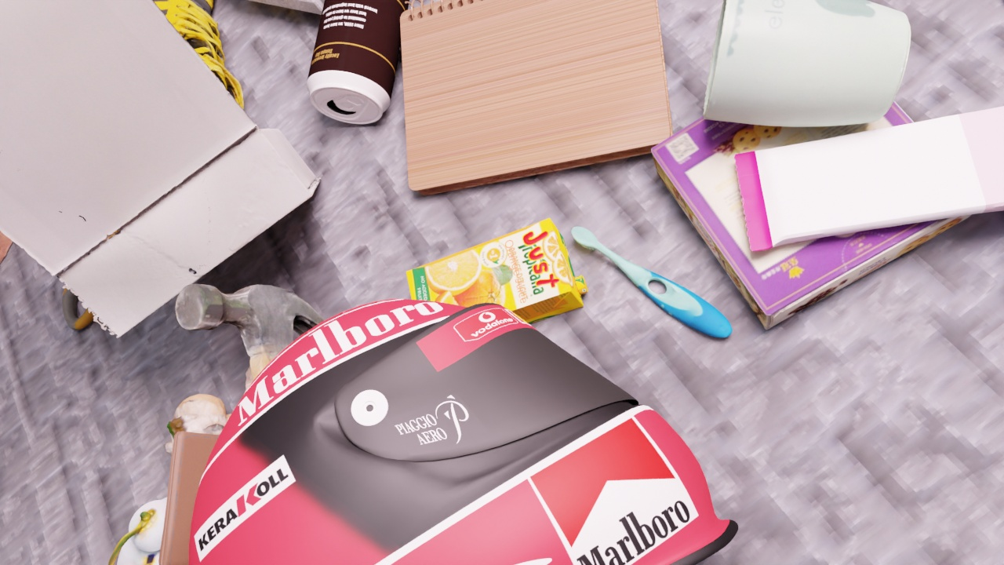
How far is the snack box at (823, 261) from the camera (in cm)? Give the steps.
Endpoints: (700, 237), (910, 118)
Actual span ≈ 16.1 cm
Span in pixels = √((910 − 700)² + (237 − 118)²) = 241 px
Focal length ≈ 720 px
Distance from the camera = focal length × actual span / span in pixels = 720 × 16.1 / 241 = 48.1 cm
